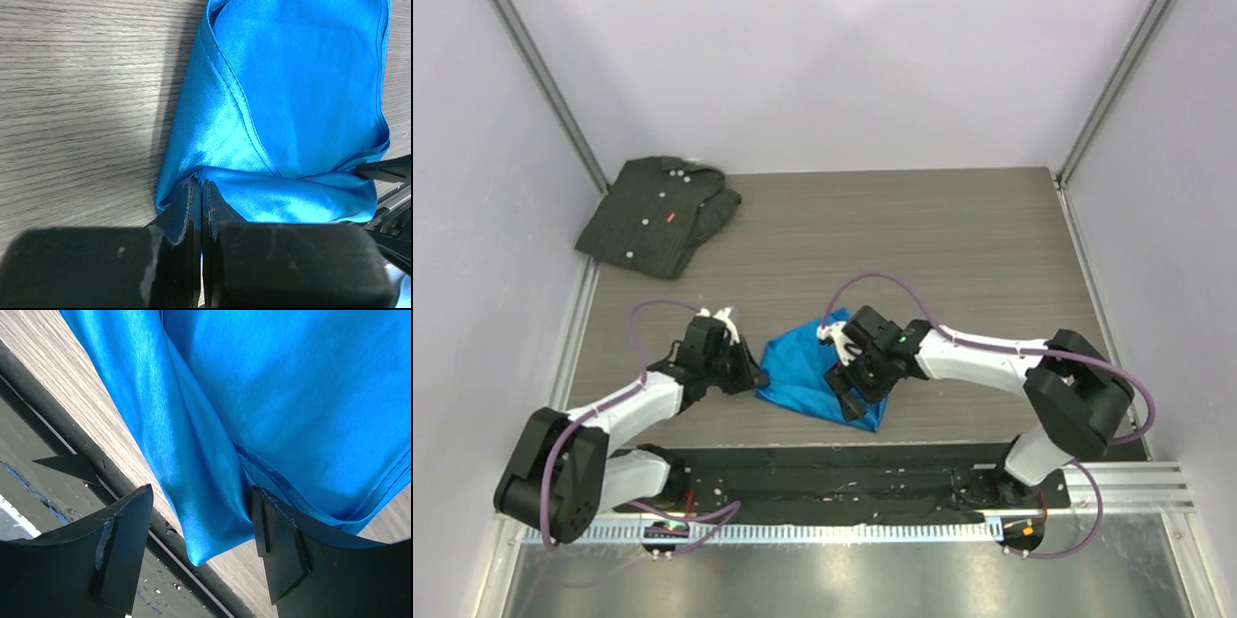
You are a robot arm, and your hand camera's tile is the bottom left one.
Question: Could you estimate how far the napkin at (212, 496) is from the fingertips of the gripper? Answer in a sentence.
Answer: The napkin at (212, 496) lies roughly 0.3 inches from the fingertips.

